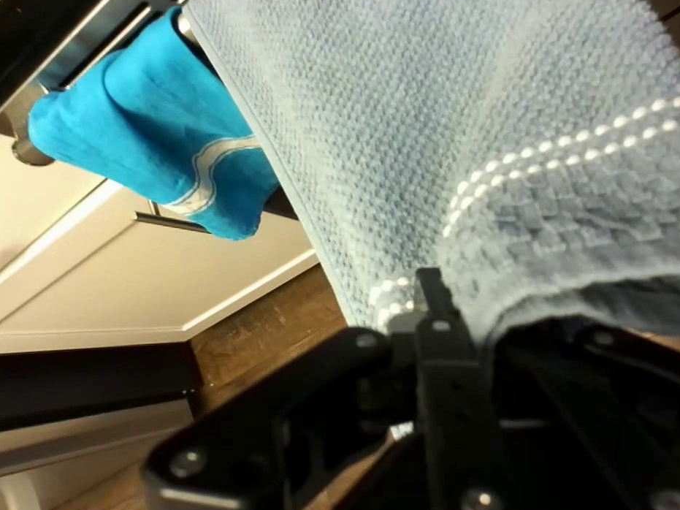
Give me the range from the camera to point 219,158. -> The depth is 54.3 cm.
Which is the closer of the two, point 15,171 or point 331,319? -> The nearer one is point 15,171.
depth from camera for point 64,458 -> Depth: 104.6 cm.
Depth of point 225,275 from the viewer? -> The camera is 98.7 cm from point 225,275.
